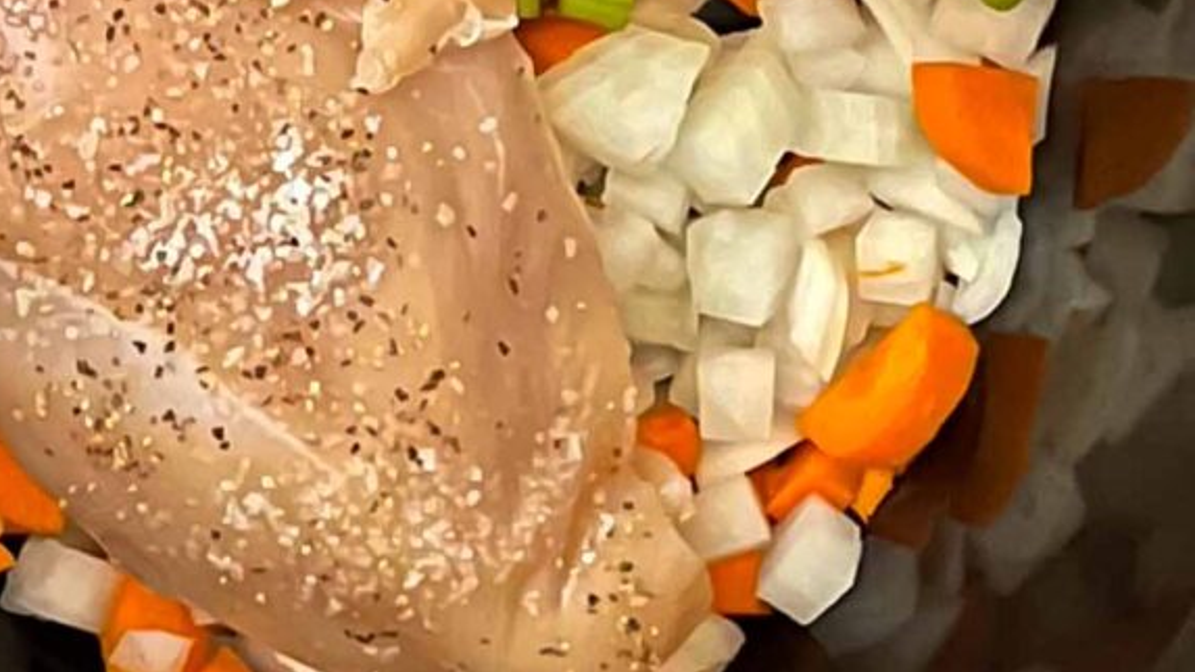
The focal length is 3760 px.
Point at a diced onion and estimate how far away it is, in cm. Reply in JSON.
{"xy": [626, 94], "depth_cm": 59.3}
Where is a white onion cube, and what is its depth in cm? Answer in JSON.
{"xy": [812, 560], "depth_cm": 60.0}
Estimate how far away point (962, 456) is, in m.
0.600
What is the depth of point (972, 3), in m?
0.599
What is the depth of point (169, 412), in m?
0.567
